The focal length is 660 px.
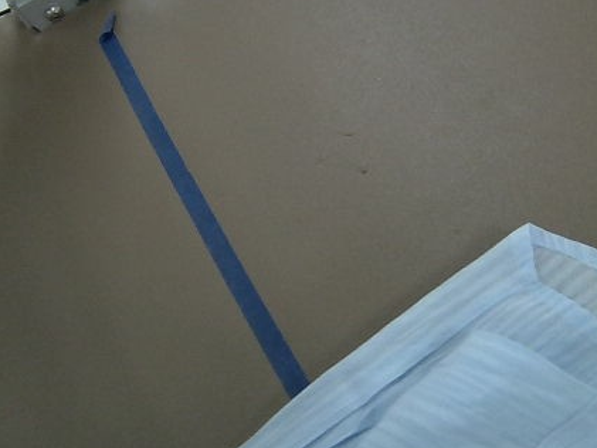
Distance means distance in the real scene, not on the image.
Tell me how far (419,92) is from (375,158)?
0.040 m

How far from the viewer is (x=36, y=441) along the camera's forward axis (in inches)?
11.32

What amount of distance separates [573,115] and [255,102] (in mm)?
150

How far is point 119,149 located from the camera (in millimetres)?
336

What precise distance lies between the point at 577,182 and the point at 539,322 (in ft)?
0.209

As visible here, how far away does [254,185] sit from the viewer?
0.309 meters

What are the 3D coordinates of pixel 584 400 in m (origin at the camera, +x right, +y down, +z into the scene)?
(0.104, 0.064, 0.239)

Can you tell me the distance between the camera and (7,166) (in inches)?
13.73

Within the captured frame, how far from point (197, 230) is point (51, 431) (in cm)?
10.4

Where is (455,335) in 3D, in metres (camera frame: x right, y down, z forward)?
(0.062, 0.044, 0.260)

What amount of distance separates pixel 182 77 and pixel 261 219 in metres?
0.097

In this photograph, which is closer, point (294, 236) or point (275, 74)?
point (294, 236)

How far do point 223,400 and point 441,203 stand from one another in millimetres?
124

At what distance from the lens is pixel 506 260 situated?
26.7 cm

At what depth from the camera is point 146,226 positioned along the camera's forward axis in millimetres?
315

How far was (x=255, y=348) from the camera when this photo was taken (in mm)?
280

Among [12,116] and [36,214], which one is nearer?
[36,214]

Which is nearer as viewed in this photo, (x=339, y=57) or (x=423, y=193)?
(x=423, y=193)

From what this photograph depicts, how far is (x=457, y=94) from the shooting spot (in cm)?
30.2

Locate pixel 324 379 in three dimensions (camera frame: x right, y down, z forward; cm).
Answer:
(1.0, 6.1, 26.4)

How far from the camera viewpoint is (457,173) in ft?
0.943

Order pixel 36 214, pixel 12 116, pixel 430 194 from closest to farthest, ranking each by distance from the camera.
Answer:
1. pixel 430 194
2. pixel 36 214
3. pixel 12 116

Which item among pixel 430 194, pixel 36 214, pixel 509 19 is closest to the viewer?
pixel 430 194
